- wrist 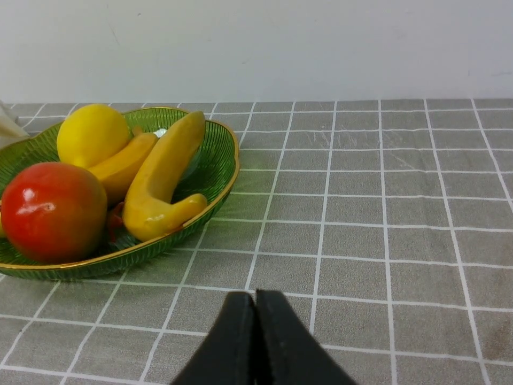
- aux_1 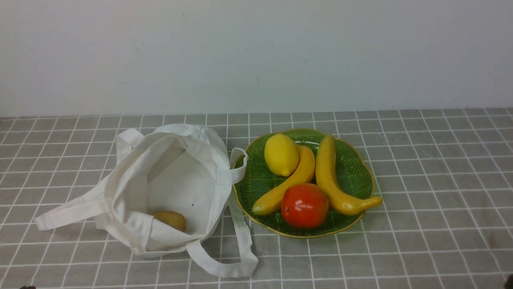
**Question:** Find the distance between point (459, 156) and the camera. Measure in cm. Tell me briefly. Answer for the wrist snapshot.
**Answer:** About 47.9 centimetres from the camera.

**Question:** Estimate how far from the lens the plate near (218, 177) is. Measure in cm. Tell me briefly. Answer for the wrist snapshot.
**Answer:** Maybe 43.7 centimetres.

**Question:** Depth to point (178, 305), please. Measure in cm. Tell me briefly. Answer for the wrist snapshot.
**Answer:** Approximately 33.2 centimetres.

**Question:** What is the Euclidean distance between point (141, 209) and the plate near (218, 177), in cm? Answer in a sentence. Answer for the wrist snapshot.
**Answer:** That's roughly 9.7 centimetres.

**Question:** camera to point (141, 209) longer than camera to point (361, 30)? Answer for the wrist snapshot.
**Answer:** Nope

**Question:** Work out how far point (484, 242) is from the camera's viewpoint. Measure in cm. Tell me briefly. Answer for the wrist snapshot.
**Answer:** About 37.6 centimetres from the camera.

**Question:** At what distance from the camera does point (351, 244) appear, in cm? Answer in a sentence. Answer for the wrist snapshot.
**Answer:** It's about 37.8 centimetres away.

